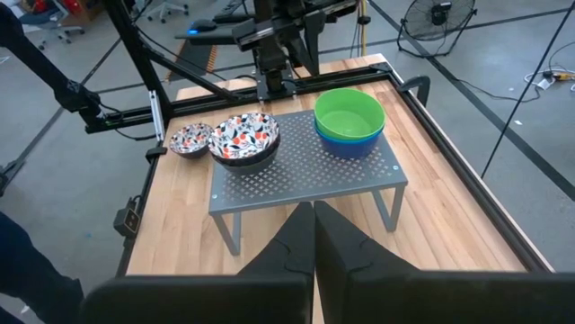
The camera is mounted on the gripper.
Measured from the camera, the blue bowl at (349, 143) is 0.46m away.
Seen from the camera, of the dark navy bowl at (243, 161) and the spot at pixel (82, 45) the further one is the spot at pixel (82, 45).
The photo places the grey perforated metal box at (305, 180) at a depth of 0.48m.
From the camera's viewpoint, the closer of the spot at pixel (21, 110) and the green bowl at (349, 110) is the green bowl at (349, 110).
